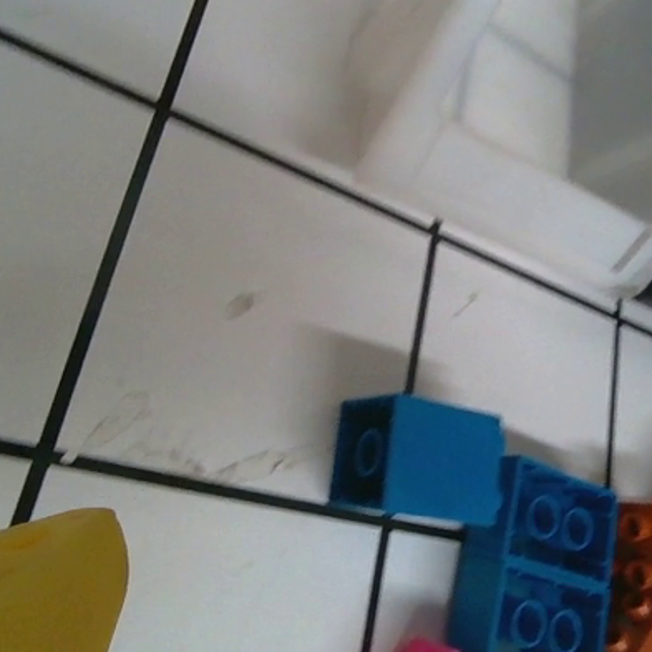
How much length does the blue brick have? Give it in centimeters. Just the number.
5.0
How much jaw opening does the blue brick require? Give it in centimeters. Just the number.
3.1
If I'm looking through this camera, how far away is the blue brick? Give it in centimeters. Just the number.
18.0
